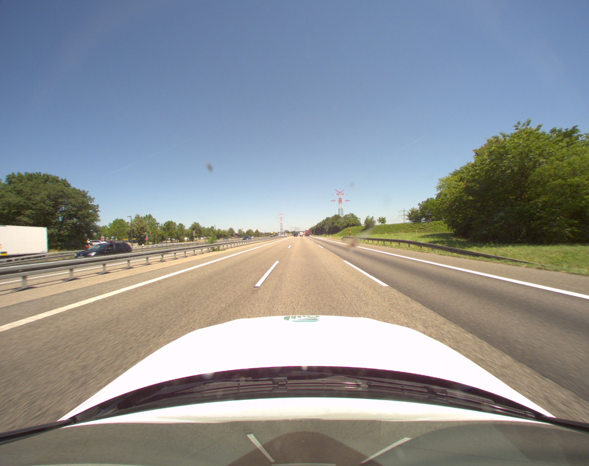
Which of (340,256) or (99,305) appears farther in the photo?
(340,256)

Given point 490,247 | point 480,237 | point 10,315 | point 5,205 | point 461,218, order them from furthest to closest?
point 5,205, point 461,218, point 480,237, point 490,247, point 10,315

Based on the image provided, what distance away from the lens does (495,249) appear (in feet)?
46.7

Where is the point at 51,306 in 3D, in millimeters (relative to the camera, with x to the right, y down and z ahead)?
(-5389, 1610, 4801)

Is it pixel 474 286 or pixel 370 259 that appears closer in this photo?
pixel 474 286

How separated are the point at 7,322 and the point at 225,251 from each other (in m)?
15.9

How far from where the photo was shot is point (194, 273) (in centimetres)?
868

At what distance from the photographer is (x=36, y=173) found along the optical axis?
43149 mm

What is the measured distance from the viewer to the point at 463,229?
24183 mm

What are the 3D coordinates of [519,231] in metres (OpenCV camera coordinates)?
(16.67, -0.05, 16.62)

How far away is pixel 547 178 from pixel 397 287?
17.1 m

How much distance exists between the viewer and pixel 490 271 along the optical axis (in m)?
8.03

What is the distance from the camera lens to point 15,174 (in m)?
41.5

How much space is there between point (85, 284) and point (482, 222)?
979 inches

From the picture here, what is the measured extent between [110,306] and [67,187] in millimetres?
62769

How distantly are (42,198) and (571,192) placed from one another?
64.9m

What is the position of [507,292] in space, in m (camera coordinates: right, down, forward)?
(4.99, 1.44, 5.26)

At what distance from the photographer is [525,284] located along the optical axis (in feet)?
20.8

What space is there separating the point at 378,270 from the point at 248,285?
5.22 meters

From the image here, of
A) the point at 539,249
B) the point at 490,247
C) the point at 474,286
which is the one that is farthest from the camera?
the point at 490,247

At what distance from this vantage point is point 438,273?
7.89 m

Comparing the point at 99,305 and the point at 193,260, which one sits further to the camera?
the point at 193,260

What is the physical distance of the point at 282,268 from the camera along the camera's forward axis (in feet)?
32.3
